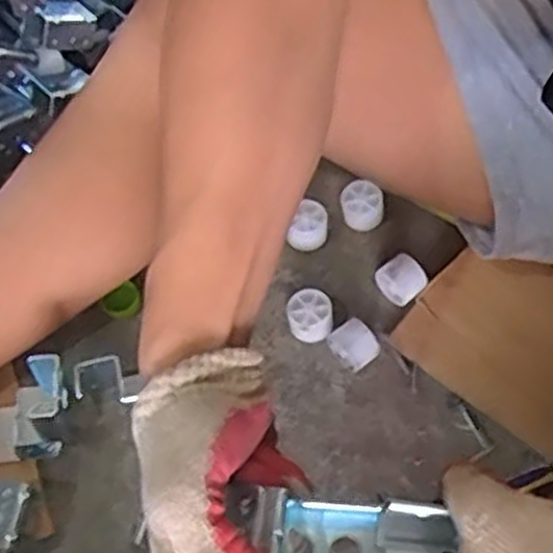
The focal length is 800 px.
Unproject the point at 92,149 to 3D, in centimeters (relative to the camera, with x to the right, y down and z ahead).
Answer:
(-12.7, -8.7, 58.5)

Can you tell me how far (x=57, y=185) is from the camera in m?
0.59

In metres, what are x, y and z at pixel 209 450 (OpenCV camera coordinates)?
(-0.029, 0.076, 0.350)

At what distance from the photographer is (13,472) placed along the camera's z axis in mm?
596

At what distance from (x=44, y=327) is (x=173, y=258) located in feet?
0.87

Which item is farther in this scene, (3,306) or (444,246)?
(444,246)

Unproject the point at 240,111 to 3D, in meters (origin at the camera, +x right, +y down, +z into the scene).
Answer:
(-0.016, -0.077, 0.391)

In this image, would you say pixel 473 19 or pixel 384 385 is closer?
pixel 473 19

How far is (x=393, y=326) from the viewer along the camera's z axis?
624 mm

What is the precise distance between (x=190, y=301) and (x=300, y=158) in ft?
0.31

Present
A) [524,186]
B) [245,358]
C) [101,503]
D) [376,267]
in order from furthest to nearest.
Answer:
1. [376,267]
2. [101,503]
3. [524,186]
4. [245,358]

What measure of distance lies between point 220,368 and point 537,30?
319 mm

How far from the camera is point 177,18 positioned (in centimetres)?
40.4

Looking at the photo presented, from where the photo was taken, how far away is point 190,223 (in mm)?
394

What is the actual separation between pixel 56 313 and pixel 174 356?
26.0 cm

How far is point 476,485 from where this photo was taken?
348mm

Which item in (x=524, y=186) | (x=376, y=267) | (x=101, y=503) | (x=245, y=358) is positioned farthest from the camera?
(x=376, y=267)

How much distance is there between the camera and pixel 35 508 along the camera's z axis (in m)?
0.57

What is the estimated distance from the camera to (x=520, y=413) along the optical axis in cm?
56.6

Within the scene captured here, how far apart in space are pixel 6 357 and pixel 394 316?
0.966 feet

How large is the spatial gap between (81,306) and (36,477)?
13.1 cm

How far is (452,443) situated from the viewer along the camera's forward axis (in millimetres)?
569
